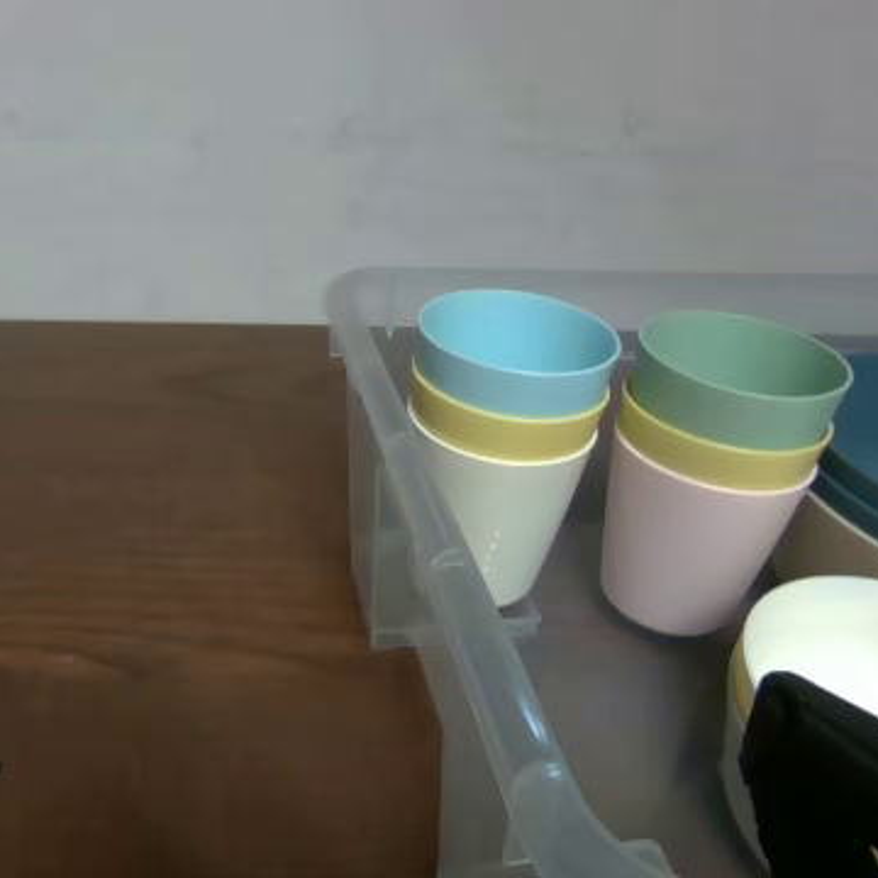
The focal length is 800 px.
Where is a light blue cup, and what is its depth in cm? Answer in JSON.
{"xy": [532, 376], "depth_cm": 27.1}
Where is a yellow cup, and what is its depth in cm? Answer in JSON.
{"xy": [718, 464], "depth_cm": 27.8}
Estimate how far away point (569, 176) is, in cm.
57.4
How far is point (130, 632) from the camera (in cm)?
33.3
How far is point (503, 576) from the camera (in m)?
0.327
